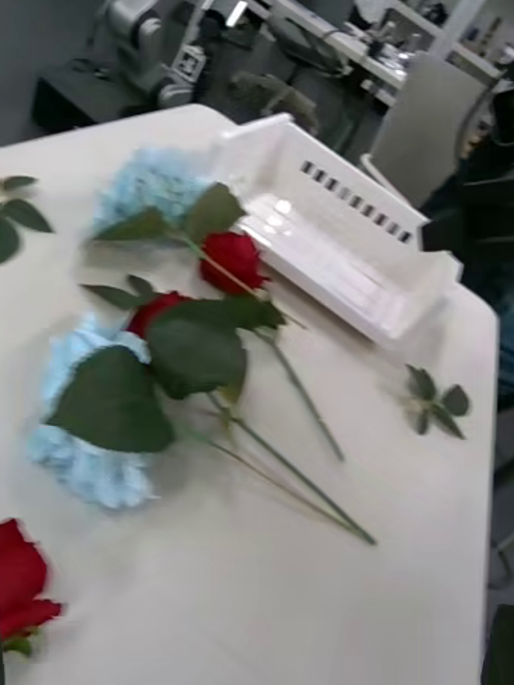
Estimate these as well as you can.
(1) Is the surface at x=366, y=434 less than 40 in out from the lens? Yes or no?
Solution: Yes
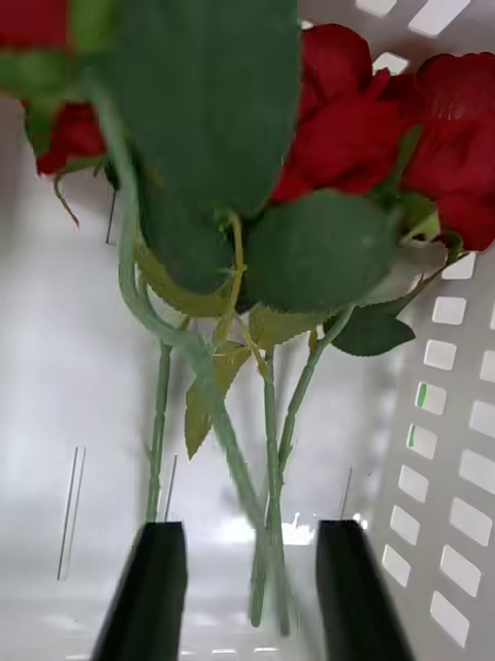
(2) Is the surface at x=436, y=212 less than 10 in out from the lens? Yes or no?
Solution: Yes
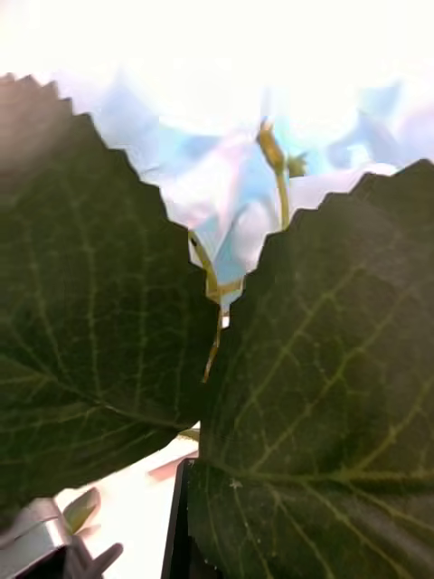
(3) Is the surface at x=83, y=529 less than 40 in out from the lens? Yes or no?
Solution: Yes
